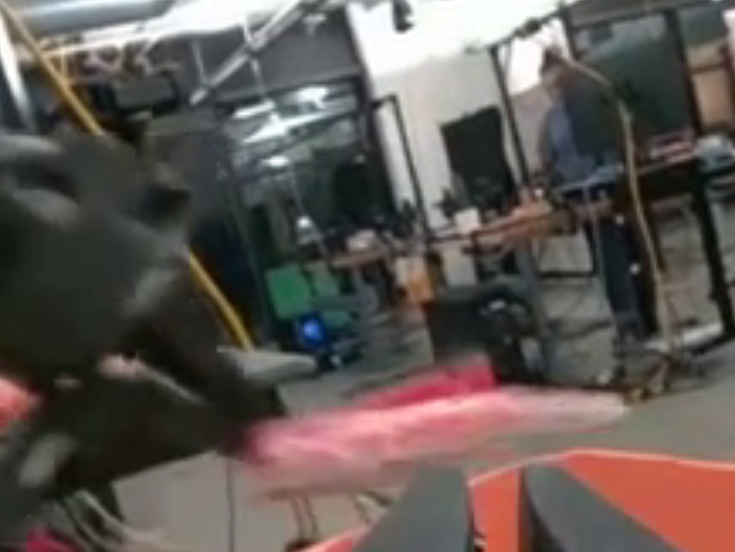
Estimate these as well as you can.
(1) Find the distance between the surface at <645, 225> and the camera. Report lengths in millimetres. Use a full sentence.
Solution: Relative to the camera, the surface at <645, 225> sits at a depth of 4374 millimetres.
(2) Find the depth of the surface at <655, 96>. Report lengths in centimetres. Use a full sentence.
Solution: The surface at <655, 96> sits 434.3 centimetres from the camera.
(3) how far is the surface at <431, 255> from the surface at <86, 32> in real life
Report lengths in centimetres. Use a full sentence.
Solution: Between the surface at <86, 32> and the surface at <431, 255>, the distance is 192.7 centimetres.
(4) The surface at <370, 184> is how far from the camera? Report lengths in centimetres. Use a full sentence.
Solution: From the lens, the surface at <370, 184> is about 547.5 centimetres away.
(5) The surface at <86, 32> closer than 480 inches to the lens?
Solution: yep
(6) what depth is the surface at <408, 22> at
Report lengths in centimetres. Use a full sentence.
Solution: The surface at <408, 22> lies at roughly 548.3 centimetres from the camera.
